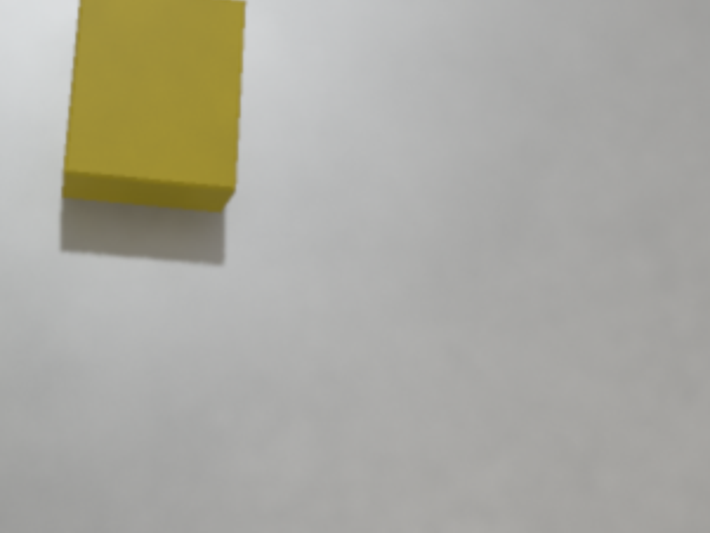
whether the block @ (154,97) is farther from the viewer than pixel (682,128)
no
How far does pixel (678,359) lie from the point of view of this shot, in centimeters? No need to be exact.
Around 34 cm.
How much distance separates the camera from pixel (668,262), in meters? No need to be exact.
0.34 m.
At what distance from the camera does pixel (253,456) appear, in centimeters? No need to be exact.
Roughly 29 cm from the viewpoint.
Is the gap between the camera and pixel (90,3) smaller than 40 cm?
yes
